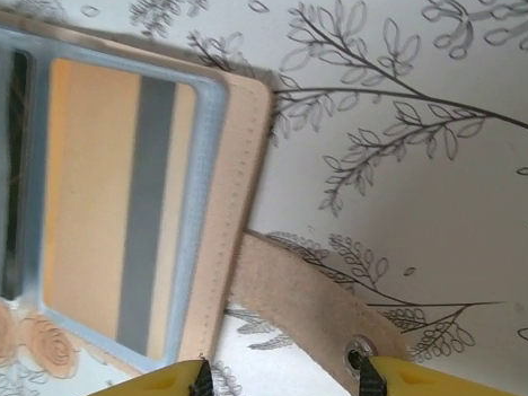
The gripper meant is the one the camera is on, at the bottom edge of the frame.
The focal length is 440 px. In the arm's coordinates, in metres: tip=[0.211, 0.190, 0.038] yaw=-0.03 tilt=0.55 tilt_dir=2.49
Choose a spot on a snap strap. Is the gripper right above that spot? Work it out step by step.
Snap strap: at (290, 290)
Spot straight below the gripper: (329, 334)
Offset right in the picture ≈ -0.012 m
Offset up in the picture ≈ 0.011 m
Picture right, in the arm's axes = (cos(yaw), sin(yaw)) = (cos(-0.03), sin(-0.03)) = (1.000, -0.030)
Picture up, in the arm's axes = (-sin(yaw), cos(yaw)) = (0.030, 1.000)
Move = offset right × picture right + offset up × picture up = -0.012 × (1.000, -0.030) + 0.011 × (0.030, 1.000) = (-0.012, 0.011) m
Target = tip + move = (0.211, 0.190) + (-0.012, 0.011) = (0.199, 0.201) m
Length of the move = √((-0.012)² + 0.011²) = 0.016 m
Lined up (within 0.02 m)? 0.016 < 0.02, so yes
